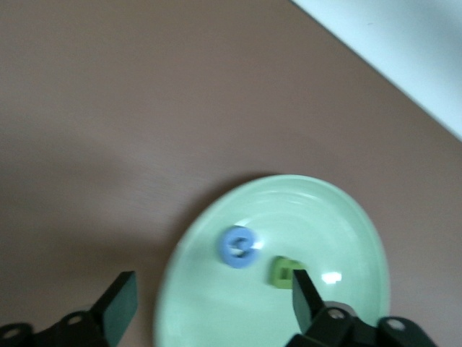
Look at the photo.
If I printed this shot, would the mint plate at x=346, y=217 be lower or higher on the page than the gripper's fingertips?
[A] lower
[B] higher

B

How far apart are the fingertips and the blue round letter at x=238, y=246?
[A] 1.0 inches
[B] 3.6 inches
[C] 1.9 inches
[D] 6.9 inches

C

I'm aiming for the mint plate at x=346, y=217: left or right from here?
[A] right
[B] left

A

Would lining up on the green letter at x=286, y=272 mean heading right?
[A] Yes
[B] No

A

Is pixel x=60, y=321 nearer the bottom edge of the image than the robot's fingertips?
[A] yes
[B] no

A

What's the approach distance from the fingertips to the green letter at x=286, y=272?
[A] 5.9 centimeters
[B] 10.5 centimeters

A

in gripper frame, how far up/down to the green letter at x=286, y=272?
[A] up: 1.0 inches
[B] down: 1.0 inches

B

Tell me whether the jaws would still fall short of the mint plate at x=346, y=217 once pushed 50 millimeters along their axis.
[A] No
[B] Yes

B

